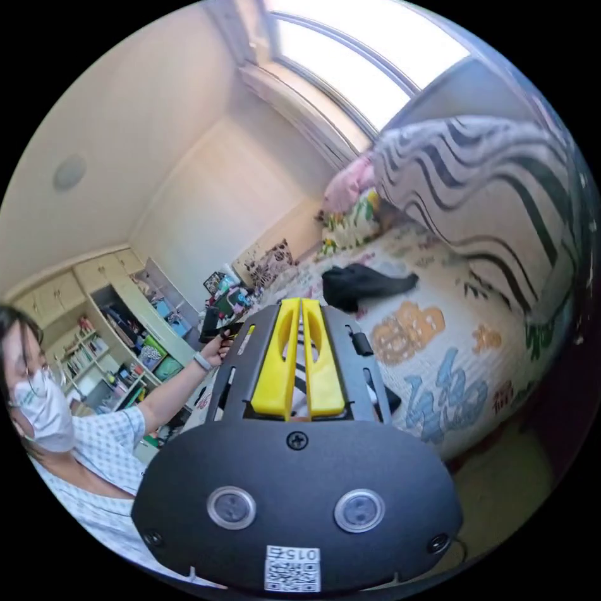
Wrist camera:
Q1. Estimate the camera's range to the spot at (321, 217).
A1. 204.4 centimeters.

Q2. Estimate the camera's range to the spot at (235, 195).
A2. 196.2 centimeters.

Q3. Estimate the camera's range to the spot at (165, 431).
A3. 171.5 centimeters.

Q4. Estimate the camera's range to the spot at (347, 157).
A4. 140.0 centimeters.

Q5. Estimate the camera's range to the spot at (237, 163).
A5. 177.8 centimeters.

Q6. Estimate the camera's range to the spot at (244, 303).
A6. 222.8 centimeters.

